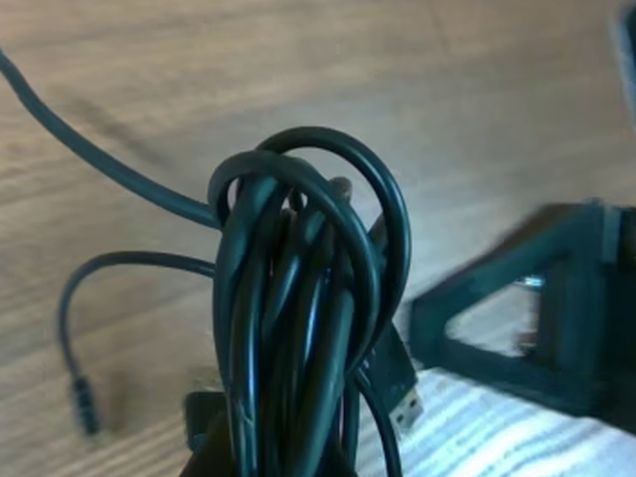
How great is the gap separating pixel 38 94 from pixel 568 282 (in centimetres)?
23.0

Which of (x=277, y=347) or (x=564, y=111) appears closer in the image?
(x=277, y=347)

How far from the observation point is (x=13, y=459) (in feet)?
0.73

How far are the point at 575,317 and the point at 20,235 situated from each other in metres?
0.21

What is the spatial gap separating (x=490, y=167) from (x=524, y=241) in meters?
0.23

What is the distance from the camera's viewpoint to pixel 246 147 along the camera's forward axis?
30.4 cm

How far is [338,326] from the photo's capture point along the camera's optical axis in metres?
0.08

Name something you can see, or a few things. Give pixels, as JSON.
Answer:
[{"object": "cables", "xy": [300, 299]}]

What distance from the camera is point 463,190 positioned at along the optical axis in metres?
0.37

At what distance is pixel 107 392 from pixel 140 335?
0.092 ft

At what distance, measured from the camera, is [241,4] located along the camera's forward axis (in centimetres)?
32.2

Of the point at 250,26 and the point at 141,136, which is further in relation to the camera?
the point at 250,26

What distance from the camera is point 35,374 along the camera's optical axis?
23.3 cm

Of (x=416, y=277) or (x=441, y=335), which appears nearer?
(x=441, y=335)

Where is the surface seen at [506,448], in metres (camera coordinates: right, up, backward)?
(0.108, -0.121, -0.345)

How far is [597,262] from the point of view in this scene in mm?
185

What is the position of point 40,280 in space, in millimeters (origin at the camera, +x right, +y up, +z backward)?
(-119, -18, -242)

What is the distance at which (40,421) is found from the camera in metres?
0.23
